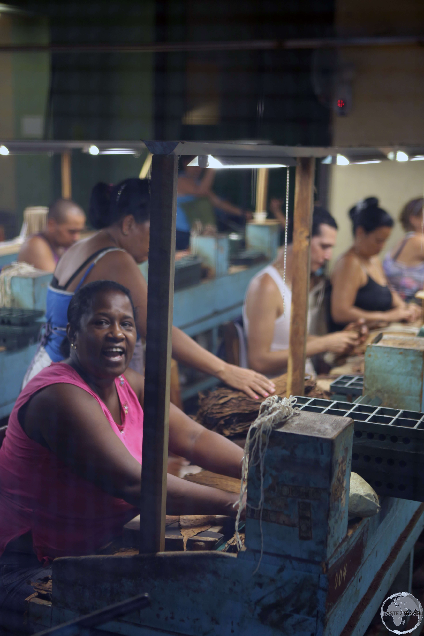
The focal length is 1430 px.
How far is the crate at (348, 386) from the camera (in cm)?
416.7
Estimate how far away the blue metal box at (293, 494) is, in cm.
323.1
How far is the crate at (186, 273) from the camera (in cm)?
563.2
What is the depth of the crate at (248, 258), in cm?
727.0
